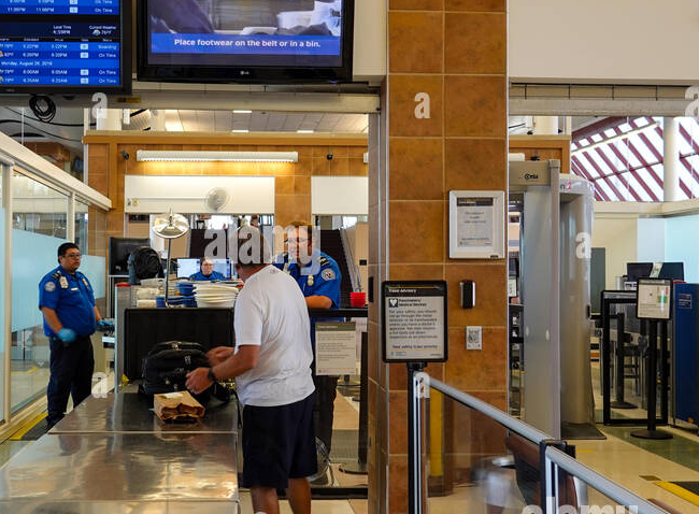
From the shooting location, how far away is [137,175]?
46.7ft

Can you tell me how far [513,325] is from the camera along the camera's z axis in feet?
35.2

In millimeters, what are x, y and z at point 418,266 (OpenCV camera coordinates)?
(359, 55, 4206)

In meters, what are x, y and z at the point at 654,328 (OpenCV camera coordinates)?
(2.99, 0.73, 7.99)

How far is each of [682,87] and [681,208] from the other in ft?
44.0

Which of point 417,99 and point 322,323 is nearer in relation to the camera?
point 417,99

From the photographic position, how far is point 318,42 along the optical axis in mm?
3899

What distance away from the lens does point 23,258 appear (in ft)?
24.2

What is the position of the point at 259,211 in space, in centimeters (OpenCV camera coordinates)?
(-177, -87, 1473)

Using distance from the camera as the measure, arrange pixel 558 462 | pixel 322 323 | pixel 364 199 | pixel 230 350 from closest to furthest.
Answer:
pixel 558 462
pixel 230 350
pixel 322 323
pixel 364 199

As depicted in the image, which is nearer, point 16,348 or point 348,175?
point 16,348

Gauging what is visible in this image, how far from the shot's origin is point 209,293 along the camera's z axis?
184 inches

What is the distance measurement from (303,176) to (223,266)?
21.6 ft

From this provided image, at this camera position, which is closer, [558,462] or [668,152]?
[558,462]

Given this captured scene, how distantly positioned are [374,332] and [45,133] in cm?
2058

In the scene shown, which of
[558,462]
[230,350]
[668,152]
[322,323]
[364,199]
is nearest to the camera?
[558,462]

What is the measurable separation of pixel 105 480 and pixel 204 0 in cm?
240

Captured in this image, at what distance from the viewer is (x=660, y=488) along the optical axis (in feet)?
18.7

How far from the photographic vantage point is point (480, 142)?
13.9 feet

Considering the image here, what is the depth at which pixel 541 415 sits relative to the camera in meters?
6.30

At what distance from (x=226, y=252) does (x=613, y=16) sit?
3.61 metres

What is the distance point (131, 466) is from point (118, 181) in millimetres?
12151

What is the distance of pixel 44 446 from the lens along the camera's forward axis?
9.77ft
